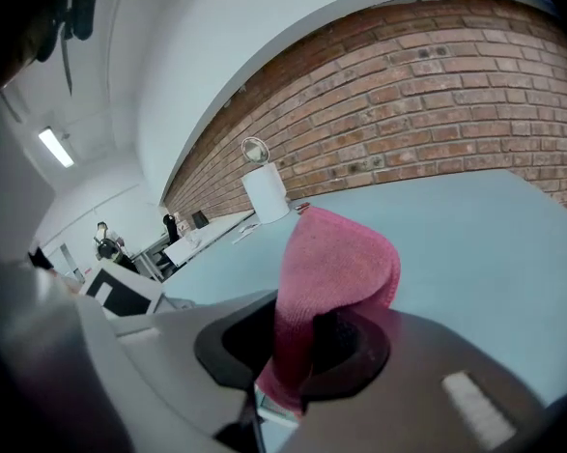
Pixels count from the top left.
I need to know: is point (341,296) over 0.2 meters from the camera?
No

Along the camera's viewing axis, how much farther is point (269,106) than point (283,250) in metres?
0.203

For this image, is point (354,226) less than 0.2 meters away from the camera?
Yes

